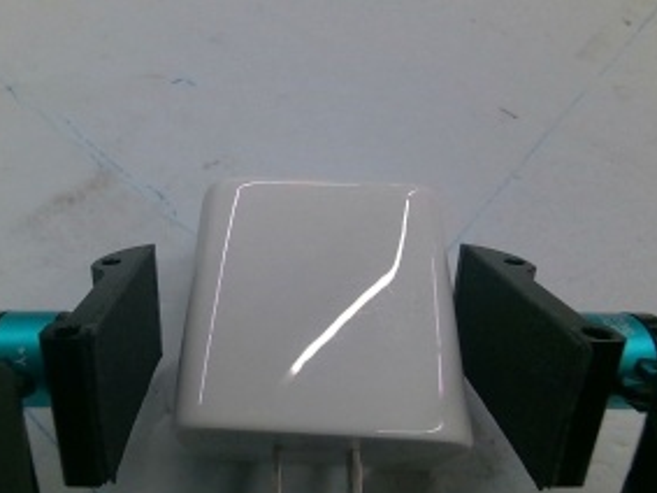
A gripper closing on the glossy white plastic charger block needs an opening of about 4.2 centimetres.
